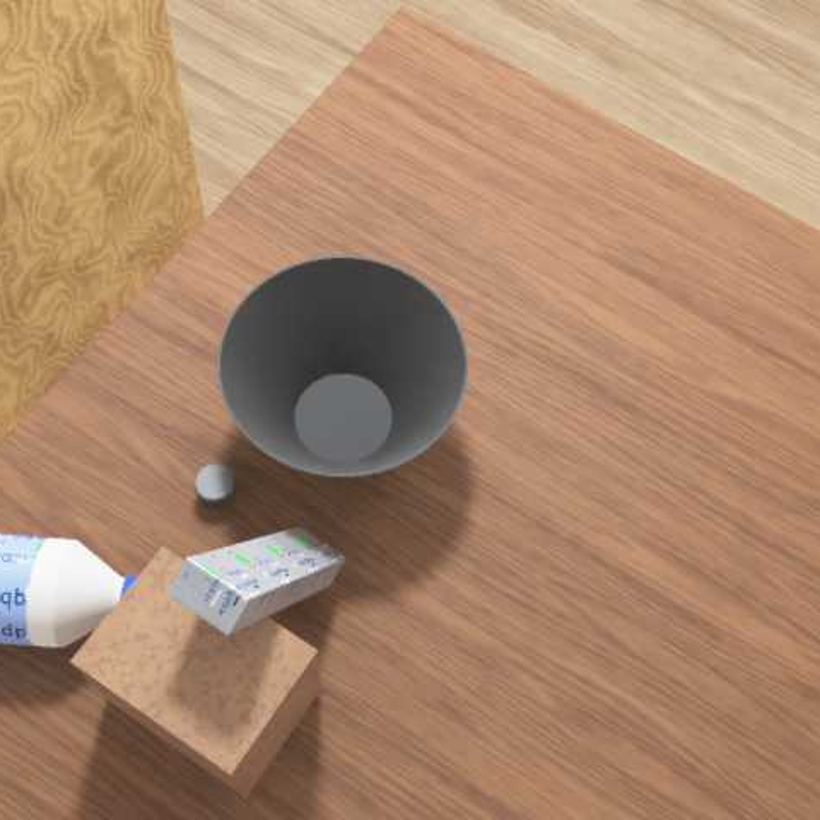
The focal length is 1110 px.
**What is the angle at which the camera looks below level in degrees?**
64

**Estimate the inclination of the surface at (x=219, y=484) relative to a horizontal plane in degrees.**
1

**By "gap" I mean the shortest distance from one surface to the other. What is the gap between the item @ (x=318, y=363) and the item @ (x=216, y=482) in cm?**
4.0

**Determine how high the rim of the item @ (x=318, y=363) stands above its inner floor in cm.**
9.0

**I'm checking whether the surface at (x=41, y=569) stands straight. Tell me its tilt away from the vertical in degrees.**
82

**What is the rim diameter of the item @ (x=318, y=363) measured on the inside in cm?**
16.6

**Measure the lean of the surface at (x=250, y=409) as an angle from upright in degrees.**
27

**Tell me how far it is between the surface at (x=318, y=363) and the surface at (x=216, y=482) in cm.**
12.2

